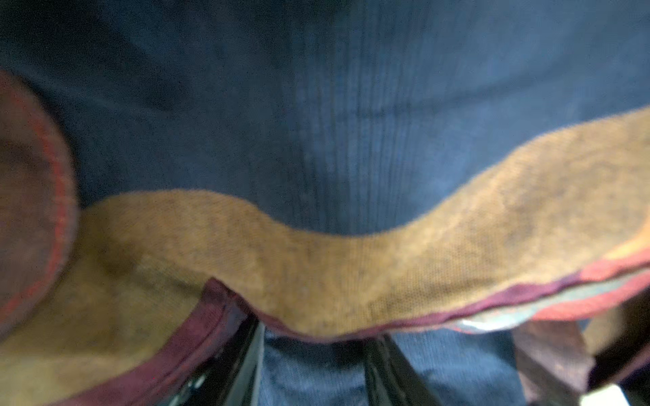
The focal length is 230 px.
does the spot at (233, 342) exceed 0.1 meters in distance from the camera nope
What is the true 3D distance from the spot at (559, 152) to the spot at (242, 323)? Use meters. 0.12 meters
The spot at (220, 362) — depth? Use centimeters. 7 centimeters
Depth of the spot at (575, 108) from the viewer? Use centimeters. 6 centimeters
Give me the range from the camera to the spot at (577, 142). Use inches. 3 inches
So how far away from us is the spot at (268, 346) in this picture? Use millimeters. 104 millimeters
